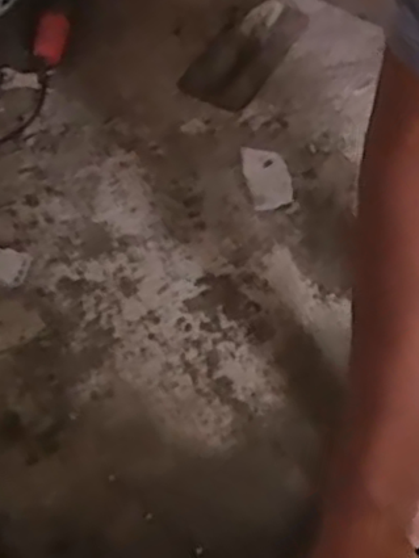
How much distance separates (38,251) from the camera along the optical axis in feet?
4.490

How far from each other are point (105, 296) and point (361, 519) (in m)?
0.976

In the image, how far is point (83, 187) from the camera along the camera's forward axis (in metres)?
1.443

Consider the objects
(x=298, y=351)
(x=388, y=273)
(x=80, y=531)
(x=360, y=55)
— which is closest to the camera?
(x=388, y=273)

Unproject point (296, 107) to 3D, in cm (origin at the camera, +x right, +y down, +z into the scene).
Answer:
(17.2, -34.1, 152.8)

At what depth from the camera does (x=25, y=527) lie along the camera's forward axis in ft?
3.708

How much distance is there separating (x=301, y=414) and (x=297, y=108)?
2.045 feet

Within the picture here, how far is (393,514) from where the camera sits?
40.9 cm

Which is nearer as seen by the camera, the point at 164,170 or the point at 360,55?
the point at 164,170

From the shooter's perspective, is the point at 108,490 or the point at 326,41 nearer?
the point at 108,490

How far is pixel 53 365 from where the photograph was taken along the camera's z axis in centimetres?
127.0

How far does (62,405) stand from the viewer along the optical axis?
122.5 cm

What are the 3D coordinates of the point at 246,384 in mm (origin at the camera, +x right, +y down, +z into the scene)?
(58, 162, 1252)

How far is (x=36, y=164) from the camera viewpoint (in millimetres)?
1441

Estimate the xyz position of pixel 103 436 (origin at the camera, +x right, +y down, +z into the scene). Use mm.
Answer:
(-159, 232, 1206)

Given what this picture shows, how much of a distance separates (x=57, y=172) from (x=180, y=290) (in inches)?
13.07

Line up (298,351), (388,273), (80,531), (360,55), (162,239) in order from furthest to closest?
(360,55)
(162,239)
(298,351)
(80,531)
(388,273)

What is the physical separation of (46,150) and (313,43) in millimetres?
600

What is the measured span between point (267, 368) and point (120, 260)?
0.325 metres

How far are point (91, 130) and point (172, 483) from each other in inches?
27.04

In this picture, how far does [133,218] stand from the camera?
142.3cm

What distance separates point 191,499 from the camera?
118.0 centimetres

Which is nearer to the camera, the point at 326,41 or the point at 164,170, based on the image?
the point at 164,170
